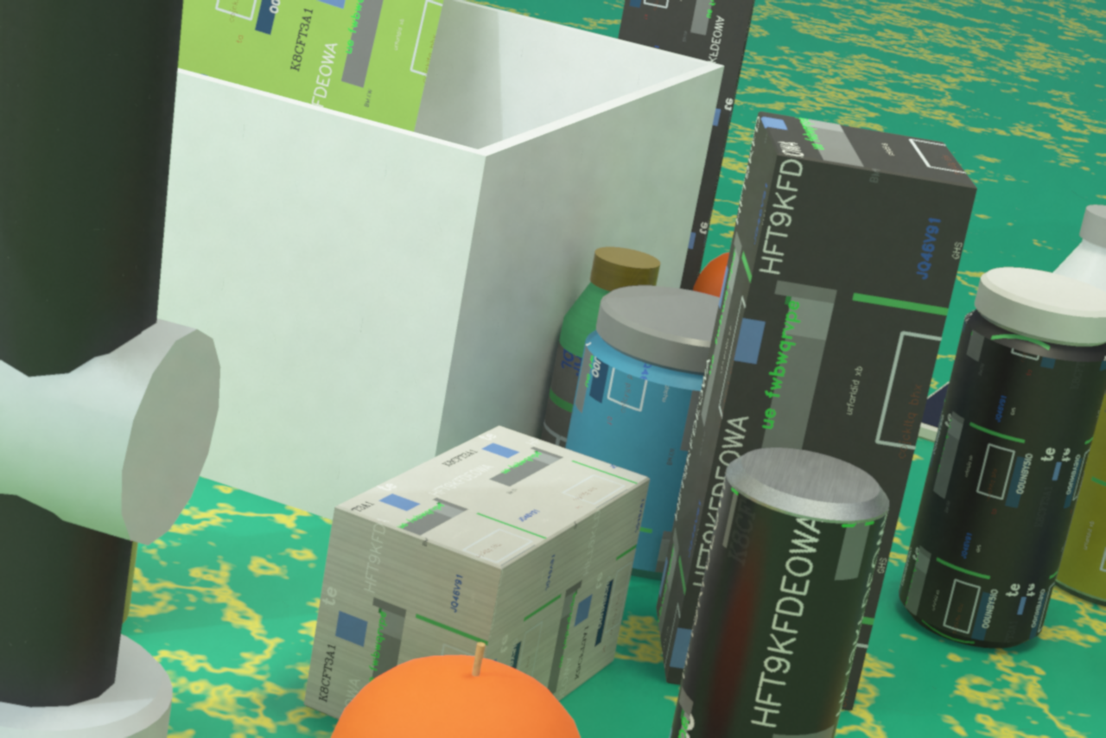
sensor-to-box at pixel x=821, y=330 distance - 85.8 cm.
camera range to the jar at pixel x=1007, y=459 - 95.6 cm.
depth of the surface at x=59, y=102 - 65.7 cm.
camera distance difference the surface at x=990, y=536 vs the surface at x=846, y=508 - 23.1 cm.
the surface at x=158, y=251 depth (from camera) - 69.8 cm.
